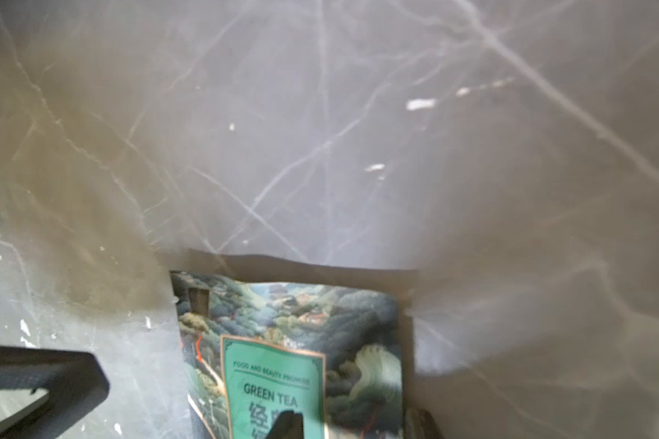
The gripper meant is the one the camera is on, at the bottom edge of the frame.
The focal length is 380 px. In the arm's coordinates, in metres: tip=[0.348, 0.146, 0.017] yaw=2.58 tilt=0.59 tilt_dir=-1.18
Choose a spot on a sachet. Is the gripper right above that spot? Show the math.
Sachet: at (282, 373)
Going straight down, the gripper lands at: (367, 407)
Offset right in the image ≈ -0.029 m
Offset up in the image ≈ 0.002 m
Image right, in the arm's axes = (cos(yaw), sin(yaw)) = (cos(2.58), sin(2.58)) = (-0.846, 0.533)
Image up, in the arm's axes = (-sin(yaw), cos(yaw)) = (-0.533, -0.846)
Move = offset right × image right + offset up × image up = -0.029 × (-0.846, 0.533) + 0.002 × (-0.533, -0.846) = (0.023, -0.017) m
Goal = tip + move = (0.348, 0.146) + (0.023, -0.017) = (0.371, 0.129) m
Length of the move = √(0.023² + (-0.017)²) = 0.029 m
Lined up (within 0.02 m)? 0.029 ≥ 0.02, so no
